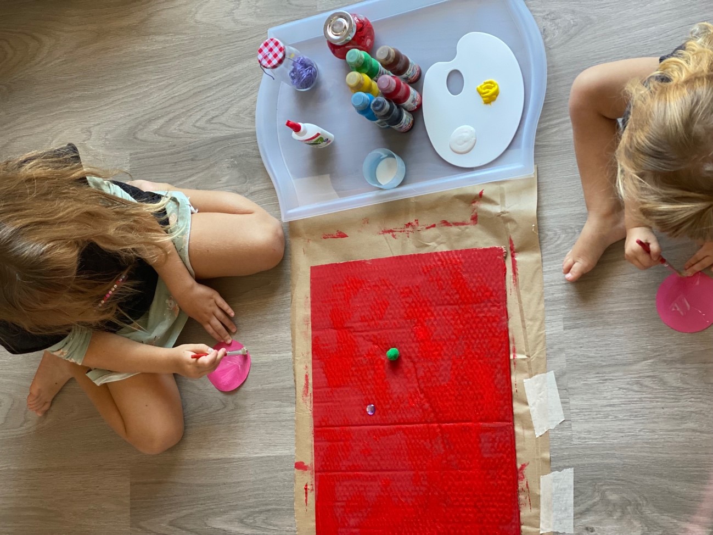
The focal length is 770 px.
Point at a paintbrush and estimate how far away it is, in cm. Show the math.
Position in the image: (226, 355)
Edge pixels: (190, 356), (247, 351)
Span in pixels = sqrt((247 - 190)**2 + (356 - 351)**2) = 57 px
Actual span ~ 12.7 cm
Depth = focal length * actual span / span in pixels = 770 * 12.7 / 57 = 171.6 cm
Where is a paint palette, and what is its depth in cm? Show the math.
Position in the image: (470, 102)
Edge pixels: (459, 166), (489, 33)
Span in pixels = sqrt((489 - 459)**2 + (166 - 33)**2) = 136 px
Actual span ~ 28.7 cm
Depth = focal length * actual span / span in pixels = 770 * 28.7 / 136 = 162.5 cm
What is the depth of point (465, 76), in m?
1.648
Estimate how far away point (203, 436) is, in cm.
175.7
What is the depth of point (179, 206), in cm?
171.0
